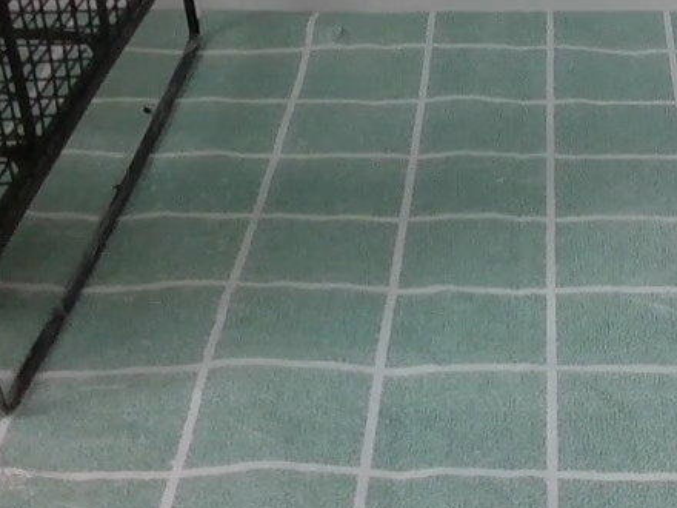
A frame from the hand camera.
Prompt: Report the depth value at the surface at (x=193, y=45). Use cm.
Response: 58.0 centimeters

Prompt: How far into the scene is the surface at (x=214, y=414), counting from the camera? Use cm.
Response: 39.3 centimeters

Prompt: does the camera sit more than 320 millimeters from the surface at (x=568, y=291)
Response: yes

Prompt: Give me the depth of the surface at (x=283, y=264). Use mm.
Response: 451 millimeters

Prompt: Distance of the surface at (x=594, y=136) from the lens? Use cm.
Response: 49.9 centimeters

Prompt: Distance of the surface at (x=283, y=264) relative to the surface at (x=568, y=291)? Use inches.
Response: 3.6 inches

